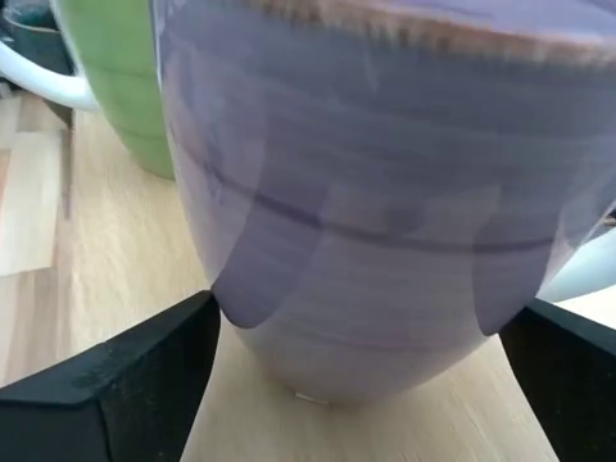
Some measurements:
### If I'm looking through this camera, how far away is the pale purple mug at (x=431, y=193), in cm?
About 6.1 centimeters from the camera.

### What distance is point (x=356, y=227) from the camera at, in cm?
6.8 centimeters.

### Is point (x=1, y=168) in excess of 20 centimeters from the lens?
Yes.

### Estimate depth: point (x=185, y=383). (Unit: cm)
Its depth is about 8.6 centimeters.

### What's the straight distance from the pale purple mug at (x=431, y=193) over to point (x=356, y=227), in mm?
It comes to 13 millimeters.

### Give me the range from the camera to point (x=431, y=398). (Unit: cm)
Close to 11.9 centimeters.

